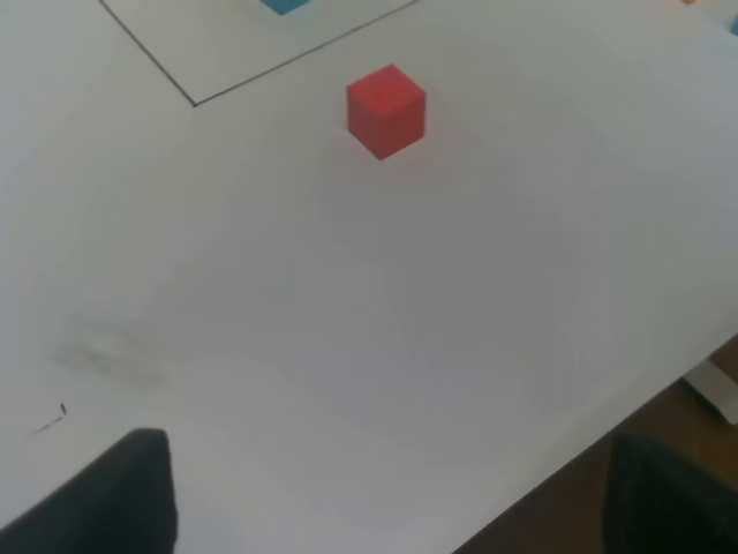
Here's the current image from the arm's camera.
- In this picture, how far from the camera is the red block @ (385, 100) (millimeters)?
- 460 millimeters
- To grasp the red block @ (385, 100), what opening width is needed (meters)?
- 0.058 meters
